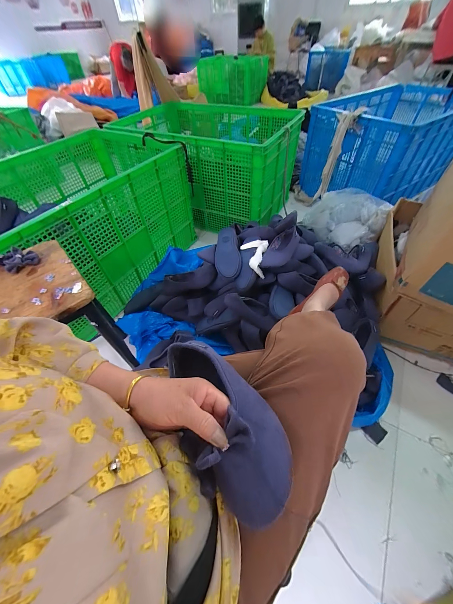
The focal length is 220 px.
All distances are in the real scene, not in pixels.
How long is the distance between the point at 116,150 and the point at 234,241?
3.571 feet

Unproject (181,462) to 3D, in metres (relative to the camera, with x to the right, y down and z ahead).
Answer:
(-0.051, 0.179, 0.251)

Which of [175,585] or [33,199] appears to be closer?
[175,585]

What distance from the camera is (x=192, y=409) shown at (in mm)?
244

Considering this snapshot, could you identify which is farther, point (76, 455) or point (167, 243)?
point (167, 243)

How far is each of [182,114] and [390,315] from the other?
194.7cm

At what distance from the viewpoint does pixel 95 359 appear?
0.950 ft

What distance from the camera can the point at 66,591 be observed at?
0.118 m

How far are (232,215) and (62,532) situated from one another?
145.2 centimetres

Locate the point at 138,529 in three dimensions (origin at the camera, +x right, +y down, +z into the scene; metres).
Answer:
(-0.070, 0.180, 0.178)

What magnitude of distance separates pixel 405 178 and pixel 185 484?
1985mm

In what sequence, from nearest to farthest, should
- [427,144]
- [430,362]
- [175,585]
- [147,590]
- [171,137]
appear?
[147,590]
[175,585]
[430,362]
[171,137]
[427,144]

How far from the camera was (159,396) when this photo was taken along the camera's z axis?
0.253 meters

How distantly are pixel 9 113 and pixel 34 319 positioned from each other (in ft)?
7.936

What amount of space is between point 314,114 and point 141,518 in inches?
83.96

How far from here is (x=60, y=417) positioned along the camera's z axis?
0.547 feet

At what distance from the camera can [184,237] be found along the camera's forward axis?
4.557 ft

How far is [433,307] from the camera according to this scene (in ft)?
2.338

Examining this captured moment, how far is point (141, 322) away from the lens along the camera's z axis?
0.995 meters

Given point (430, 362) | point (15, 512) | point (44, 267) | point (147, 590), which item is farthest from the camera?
point (430, 362)

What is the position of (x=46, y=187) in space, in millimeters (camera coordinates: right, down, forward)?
(-987, -628, 1231)

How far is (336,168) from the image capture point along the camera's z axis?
151.8 cm

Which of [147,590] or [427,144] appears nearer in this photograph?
[147,590]
